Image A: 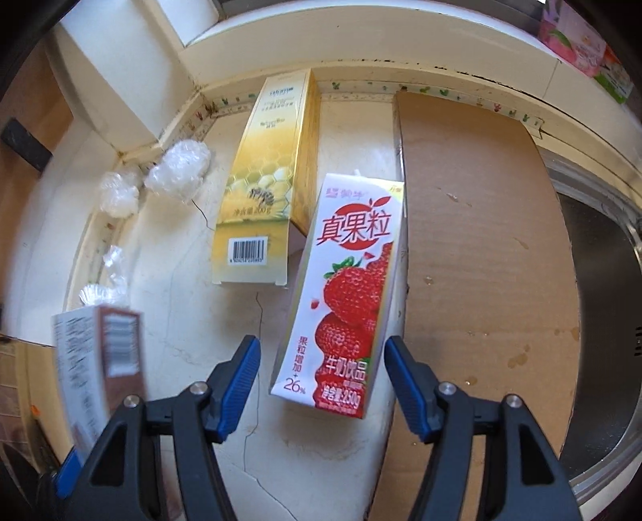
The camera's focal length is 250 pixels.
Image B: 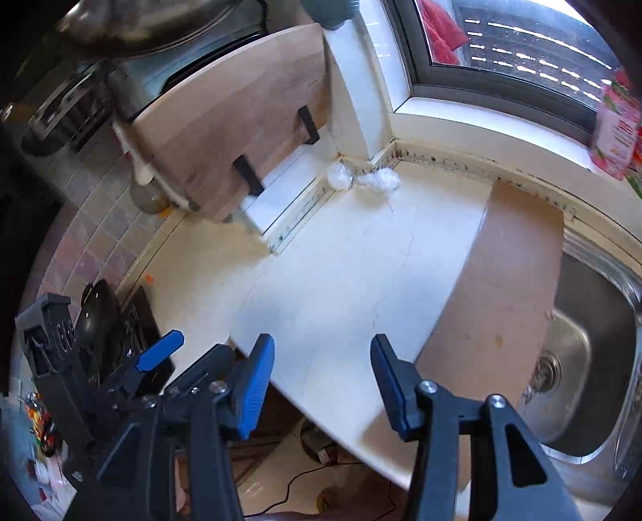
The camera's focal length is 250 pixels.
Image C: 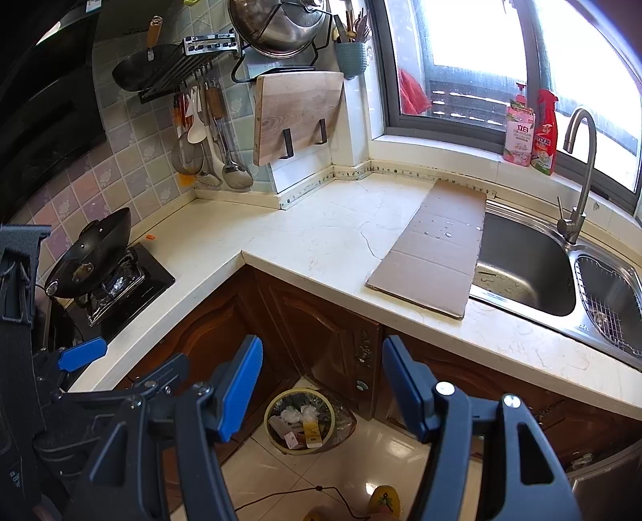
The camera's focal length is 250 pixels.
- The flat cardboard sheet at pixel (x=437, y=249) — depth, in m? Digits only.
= 0.422
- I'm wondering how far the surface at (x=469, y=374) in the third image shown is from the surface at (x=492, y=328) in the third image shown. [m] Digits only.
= 0.104
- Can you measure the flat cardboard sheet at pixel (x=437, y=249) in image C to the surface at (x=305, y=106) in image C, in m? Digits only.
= 0.457
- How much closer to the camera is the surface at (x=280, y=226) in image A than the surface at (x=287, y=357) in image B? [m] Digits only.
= 0.225
